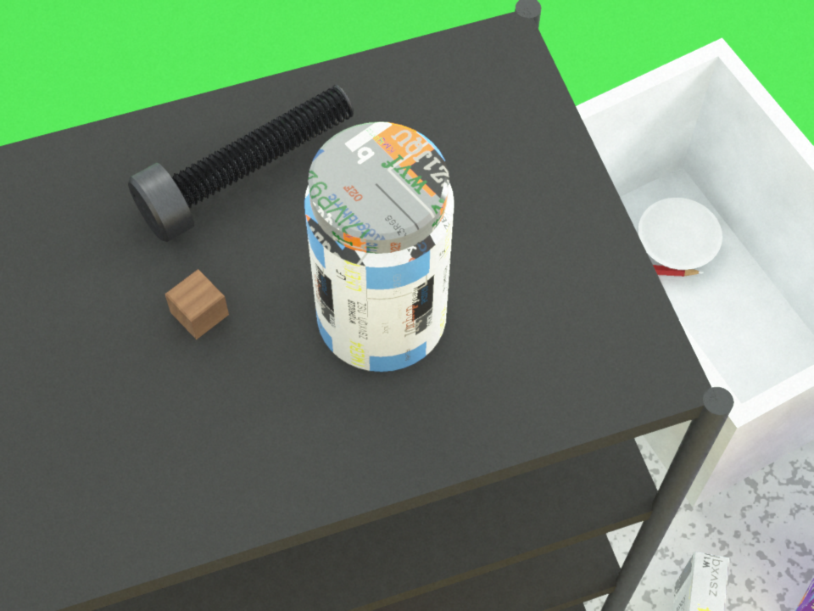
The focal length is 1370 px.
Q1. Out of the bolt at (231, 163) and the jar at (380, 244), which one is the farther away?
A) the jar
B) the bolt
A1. B)

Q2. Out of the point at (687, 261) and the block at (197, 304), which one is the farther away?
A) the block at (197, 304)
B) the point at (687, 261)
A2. B)

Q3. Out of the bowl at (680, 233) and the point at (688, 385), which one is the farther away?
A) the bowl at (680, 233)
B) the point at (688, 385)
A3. A)

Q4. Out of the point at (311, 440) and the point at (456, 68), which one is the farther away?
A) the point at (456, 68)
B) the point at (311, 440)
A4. A)

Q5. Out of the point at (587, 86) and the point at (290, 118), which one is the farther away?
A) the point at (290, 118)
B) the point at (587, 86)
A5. B)

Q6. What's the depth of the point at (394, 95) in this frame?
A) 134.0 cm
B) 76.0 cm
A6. B)

